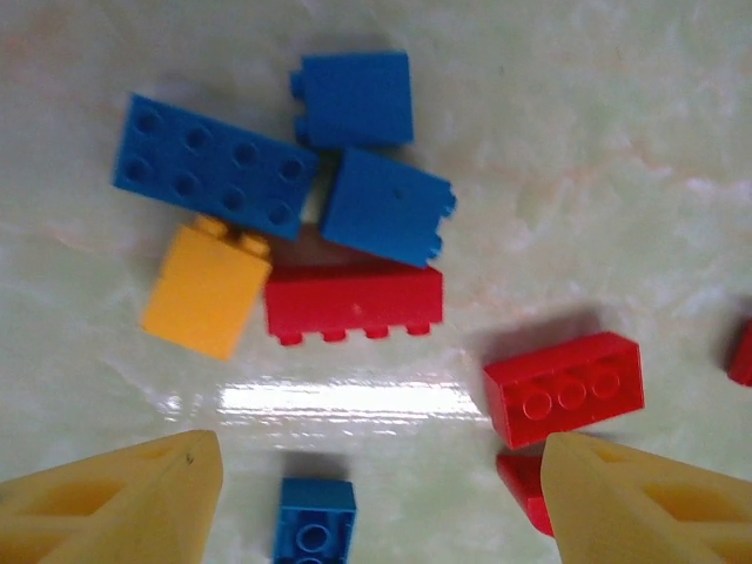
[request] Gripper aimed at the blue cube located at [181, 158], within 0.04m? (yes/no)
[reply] No
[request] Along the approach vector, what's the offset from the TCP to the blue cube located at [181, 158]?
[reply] 0.086m
